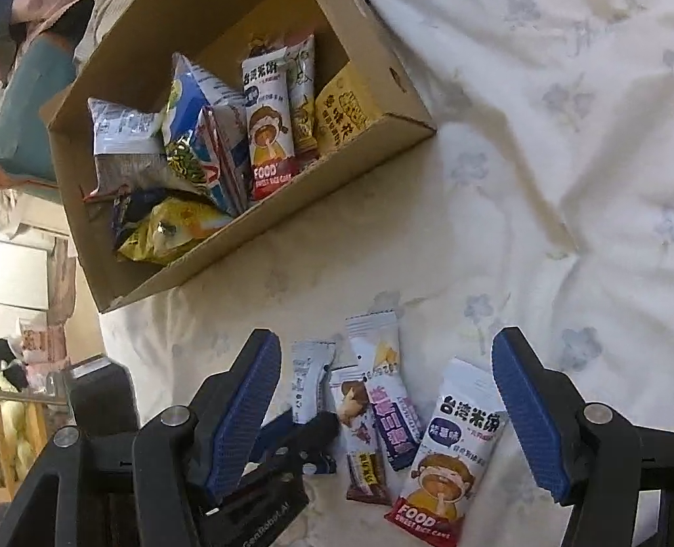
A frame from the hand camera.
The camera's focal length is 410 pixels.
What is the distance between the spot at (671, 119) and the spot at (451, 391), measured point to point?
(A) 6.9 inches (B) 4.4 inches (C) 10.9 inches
A
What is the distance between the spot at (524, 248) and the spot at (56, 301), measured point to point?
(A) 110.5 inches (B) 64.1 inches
A
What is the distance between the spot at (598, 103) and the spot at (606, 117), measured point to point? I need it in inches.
0.3 inches
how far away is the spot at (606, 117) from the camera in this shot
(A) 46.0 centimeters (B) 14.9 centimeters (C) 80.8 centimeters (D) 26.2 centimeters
B
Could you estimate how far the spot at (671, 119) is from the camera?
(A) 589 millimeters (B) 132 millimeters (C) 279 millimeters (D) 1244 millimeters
B
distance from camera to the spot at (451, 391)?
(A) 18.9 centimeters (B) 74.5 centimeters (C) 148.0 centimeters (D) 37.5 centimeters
A
